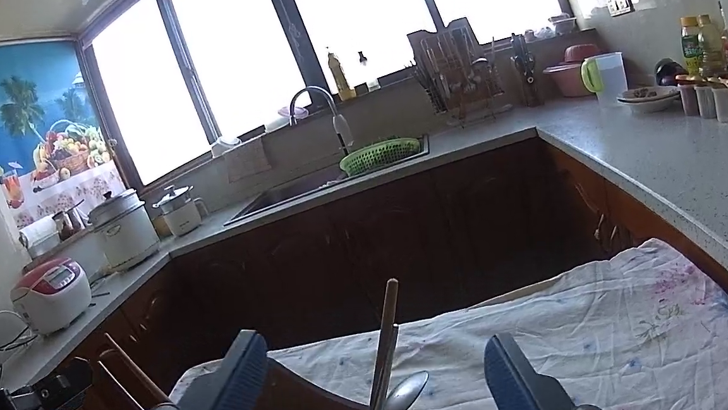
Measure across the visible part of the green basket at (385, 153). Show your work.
Physical size ≈ 28.8 cm
Edges: (341, 168), (420, 142)
Size in the image = √((420 - 341)² + (168 - 142)²) = 83 px
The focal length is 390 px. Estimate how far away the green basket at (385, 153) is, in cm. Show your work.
Depth = focal length × physical size / size in the image = 390 × 28.8 / 83 = 135.3 cm
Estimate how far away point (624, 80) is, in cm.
92.5
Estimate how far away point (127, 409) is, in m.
0.985
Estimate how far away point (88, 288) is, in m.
1.070
